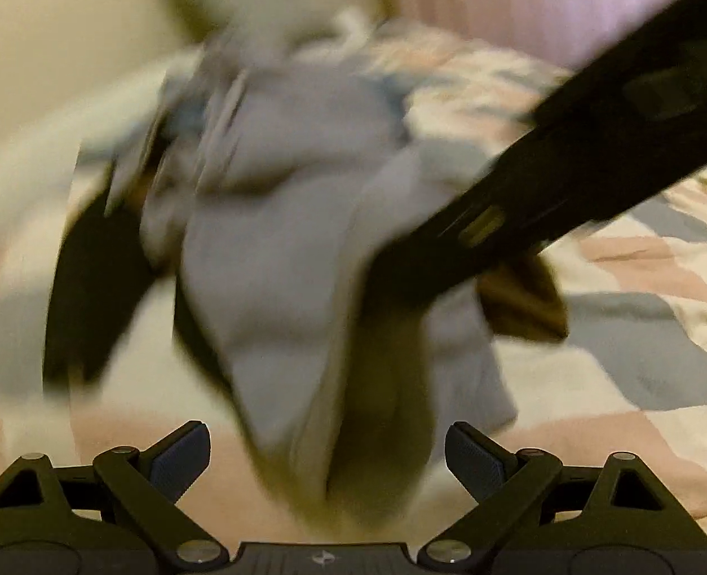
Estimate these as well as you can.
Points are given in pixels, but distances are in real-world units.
* **straight-line distance the spot at <449, 555> to the spot at <176, 279>:** 10.2 in
* **the spot at <512, 69> z distance from camera:** 29.1 in
* **the spot at <551, 39> camera depth:** 56.1 in
* **range to the spot at <176, 279>:** 10.6 in
* **distance camera to the spot at <286, 513>:** 7.9 in
* **Euclidean the spot at <286, 513>–the spot at <512, 69>:** 34.0 in
